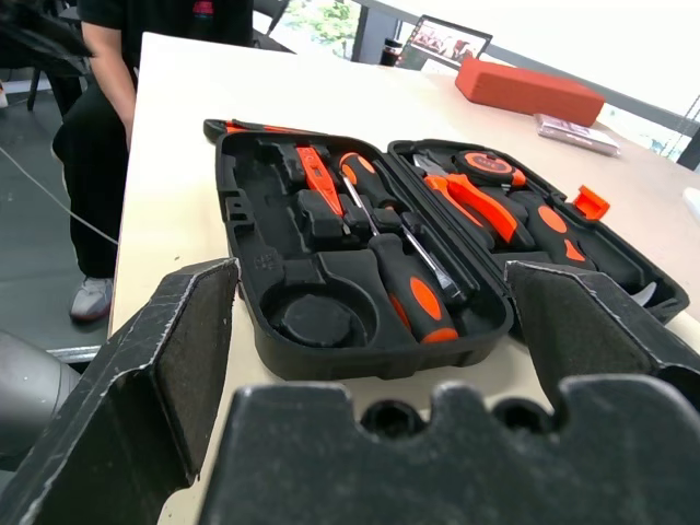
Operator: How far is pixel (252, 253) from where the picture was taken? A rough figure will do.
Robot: I'd estimate 24 cm.
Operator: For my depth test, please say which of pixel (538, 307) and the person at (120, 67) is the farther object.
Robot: The person at (120, 67) is deeper.
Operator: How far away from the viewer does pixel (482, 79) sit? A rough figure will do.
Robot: Roughly 70 cm from the viewpoint.
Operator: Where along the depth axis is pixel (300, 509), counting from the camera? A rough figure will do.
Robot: That's 4 cm.
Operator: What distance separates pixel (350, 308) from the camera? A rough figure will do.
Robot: 23 cm, roughly.
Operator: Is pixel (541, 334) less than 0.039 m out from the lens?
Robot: No.
